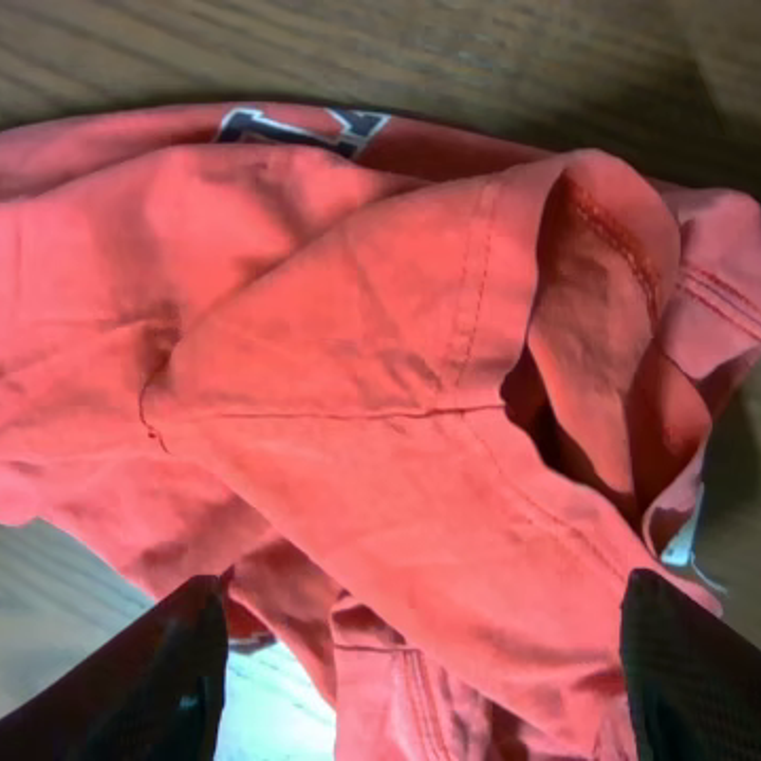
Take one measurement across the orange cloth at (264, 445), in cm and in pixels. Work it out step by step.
True span: about 19.6 cm
Endpoints: (233, 629), (323, 109)
Apparent span = sqrt((323 - 233)^2 + (629 - 109)^2) = 528 px
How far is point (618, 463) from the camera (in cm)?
18.2
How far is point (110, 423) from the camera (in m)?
0.247
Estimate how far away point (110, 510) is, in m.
0.273
